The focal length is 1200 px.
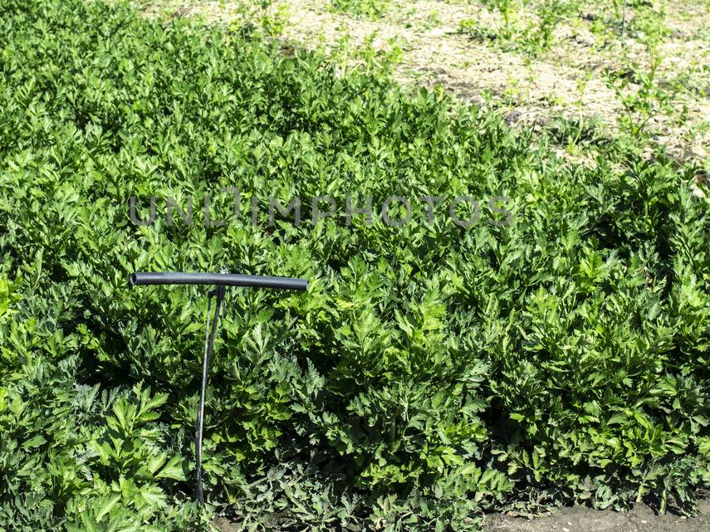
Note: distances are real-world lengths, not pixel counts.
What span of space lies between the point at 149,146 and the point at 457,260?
2.44 metres

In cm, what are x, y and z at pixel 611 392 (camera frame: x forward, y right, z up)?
(469, 99, -49)

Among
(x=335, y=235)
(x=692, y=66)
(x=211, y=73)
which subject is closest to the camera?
(x=335, y=235)

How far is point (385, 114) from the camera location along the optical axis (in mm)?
7106

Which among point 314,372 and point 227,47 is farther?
point 227,47

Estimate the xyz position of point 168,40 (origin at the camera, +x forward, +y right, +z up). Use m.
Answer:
(9.17, -1.44, 1.74)

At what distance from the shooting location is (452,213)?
18.9ft

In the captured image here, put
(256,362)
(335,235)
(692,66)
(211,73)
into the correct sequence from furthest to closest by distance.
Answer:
(692,66)
(211,73)
(335,235)
(256,362)

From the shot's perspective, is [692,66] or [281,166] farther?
[692,66]

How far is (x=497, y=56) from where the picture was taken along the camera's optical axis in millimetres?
10792

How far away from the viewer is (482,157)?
6.47m

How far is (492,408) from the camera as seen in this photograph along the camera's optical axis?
4984mm

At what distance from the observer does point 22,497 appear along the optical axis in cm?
400

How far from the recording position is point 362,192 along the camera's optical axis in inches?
231

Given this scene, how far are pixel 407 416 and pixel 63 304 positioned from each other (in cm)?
156

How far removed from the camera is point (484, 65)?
1049cm

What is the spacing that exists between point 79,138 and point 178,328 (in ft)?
8.49

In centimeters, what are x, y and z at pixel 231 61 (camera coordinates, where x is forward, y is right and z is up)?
(827, -86, 142)

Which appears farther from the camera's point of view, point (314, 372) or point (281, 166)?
point (281, 166)

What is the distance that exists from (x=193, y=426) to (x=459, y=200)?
187 centimetres

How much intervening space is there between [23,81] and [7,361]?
399 cm

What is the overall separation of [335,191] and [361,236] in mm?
326

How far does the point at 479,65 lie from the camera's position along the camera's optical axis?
10.5m
